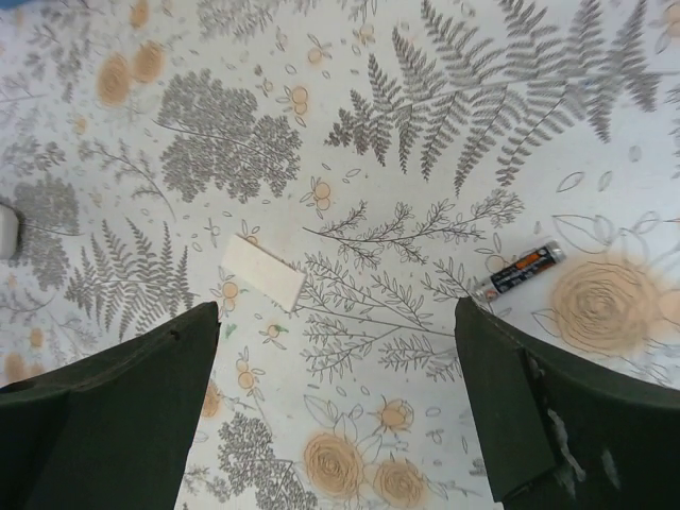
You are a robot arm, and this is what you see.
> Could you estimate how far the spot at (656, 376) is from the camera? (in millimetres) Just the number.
175
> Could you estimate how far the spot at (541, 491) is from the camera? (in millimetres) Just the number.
86
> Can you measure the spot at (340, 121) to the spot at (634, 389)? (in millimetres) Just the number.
199
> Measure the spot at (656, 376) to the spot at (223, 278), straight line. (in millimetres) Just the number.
241
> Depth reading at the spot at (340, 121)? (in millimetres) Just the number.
238
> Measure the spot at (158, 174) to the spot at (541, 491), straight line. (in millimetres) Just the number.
303
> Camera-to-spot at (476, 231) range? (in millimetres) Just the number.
207
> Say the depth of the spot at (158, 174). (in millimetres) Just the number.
307
